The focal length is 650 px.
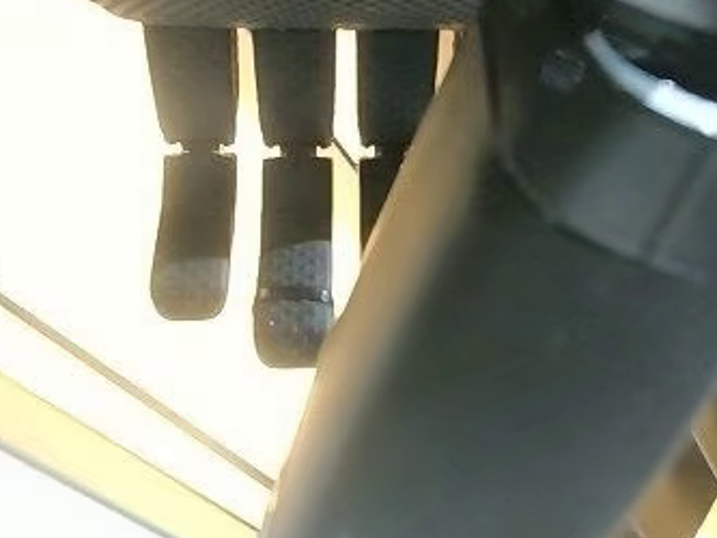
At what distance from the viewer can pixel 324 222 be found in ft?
0.434

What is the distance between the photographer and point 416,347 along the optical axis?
2.49 inches

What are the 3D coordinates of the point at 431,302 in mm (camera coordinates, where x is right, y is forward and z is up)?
(7, 61, -3)

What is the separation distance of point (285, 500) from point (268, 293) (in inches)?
2.13

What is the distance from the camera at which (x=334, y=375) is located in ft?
0.246

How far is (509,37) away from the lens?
0.053 meters

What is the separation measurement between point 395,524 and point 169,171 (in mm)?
88

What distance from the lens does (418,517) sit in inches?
2.83

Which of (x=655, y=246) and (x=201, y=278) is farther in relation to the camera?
(x=201, y=278)

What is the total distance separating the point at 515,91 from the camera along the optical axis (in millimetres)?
53

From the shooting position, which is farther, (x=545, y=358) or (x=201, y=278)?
(x=201, y=278)

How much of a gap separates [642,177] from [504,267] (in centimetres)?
1.3

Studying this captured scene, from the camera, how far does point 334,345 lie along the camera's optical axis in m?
0.077

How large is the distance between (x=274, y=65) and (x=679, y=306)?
91 millimetres

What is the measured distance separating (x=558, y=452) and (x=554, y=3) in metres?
0.042

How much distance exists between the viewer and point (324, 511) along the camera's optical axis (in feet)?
0.252

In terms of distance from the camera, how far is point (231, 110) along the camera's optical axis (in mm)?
130

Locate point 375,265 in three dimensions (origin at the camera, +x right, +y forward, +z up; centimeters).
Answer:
(0.2, 7.1, 0.0)

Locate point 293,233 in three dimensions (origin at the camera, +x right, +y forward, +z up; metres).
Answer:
(-0.013, 0.132, 0.007)

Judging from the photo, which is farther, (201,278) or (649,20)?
(201,278)

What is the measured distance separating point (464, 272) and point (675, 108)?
22 millimetres
